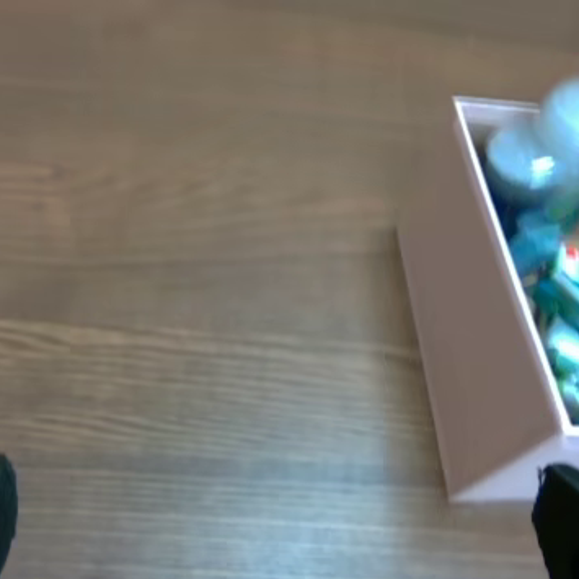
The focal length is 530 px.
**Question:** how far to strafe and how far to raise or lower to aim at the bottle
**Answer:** right: 135 mm, then up: 21 mm

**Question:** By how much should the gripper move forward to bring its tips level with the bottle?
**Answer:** about 191 mm

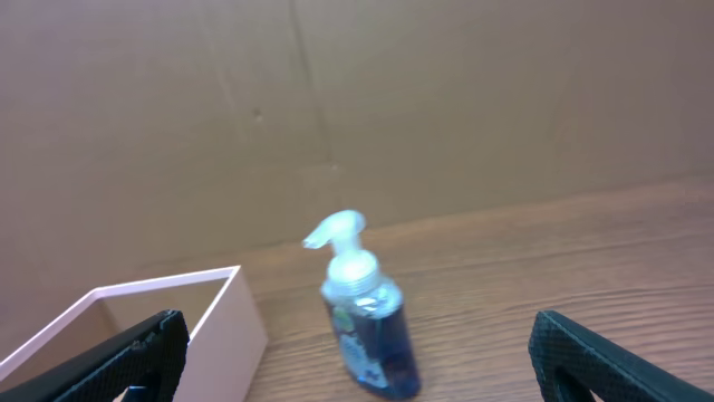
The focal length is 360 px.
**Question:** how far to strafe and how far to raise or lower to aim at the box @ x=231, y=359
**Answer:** left: 115 mm, then down: 204 mm

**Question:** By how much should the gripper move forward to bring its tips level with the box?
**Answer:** about 172 mm

